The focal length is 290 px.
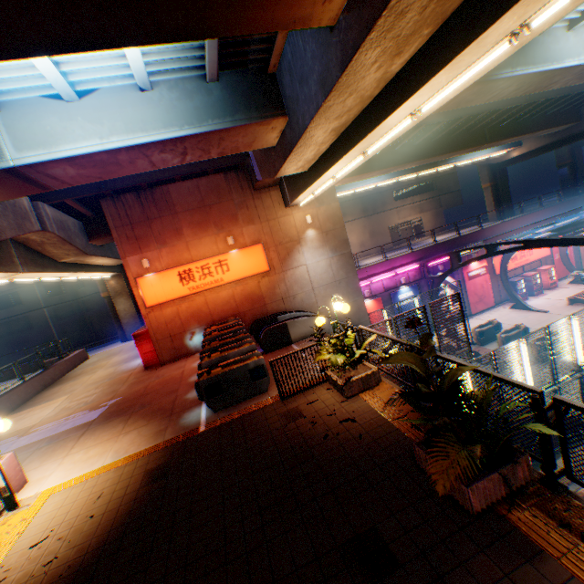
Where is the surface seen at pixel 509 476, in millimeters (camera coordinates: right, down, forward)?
(2824, 2398, 3789)

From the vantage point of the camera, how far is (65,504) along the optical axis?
6336mm

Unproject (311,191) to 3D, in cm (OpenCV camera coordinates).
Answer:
(91, -466, 1349)

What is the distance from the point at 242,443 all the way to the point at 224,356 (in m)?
3.96

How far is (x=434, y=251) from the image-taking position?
24.5 metres

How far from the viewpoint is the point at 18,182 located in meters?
7.86

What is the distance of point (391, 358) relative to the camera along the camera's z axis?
168 inches

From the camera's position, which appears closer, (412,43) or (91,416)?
(412,43)

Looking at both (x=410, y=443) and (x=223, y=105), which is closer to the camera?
(x=410, y=443)

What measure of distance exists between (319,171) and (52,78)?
7.84 m

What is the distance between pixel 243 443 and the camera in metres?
6.61

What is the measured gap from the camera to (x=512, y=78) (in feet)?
36.0

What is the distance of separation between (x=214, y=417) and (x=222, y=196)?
11539mm

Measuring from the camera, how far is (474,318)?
25.4 meters

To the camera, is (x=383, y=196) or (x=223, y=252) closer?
(x=223, y=252)

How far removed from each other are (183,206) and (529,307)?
1053 inches

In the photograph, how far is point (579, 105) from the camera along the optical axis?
26.0 m

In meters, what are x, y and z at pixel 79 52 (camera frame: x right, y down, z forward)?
(-3.26, -3.68, 4.48)

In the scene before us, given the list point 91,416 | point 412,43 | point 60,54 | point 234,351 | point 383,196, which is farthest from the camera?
point 383,196

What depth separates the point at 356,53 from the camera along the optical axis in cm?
510

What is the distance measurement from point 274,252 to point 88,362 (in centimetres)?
1760

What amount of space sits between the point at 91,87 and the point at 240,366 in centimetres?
825

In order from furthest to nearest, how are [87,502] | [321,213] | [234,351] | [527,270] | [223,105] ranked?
[527,270] > [321,213] > [234,351] > [223,105] > [87,502]
